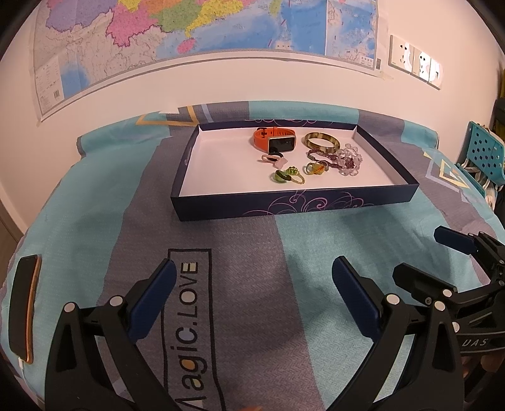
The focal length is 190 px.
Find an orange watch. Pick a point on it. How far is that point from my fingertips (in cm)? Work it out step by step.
Where the fingertips would meet: pixel (253, 255), depth ≈ 13.1 cm
Orange watch: pixel (269, 139), depth ≈ 25.9 cm
Forward = object depth − fingertip depth = 25.9 − 13.1 = 12.8 cm
Right of the fingertips ≈ 2.2 cm
Down from the fingertips ≈ -12.5 cm
Total distance = √(forward² + right² + down²) = √(12.8² + 2.2² + (-12.5)²) = 18.0 cm
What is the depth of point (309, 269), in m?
0.15
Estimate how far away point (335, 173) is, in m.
0.24
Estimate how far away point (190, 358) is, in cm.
9.5
